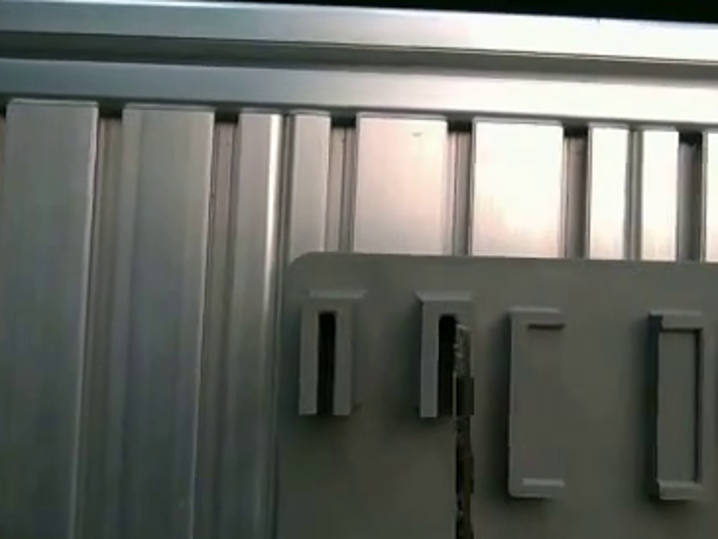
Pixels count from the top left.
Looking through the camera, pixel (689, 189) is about 263mm away.
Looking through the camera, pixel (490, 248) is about 260mm away.
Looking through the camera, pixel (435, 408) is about 234mm away.
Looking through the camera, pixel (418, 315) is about 254mm away.
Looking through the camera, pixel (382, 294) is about 255mm away.
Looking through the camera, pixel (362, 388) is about 255mm away.
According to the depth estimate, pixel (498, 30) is 263mm from the camera.
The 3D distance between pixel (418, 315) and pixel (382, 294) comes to 14mm.
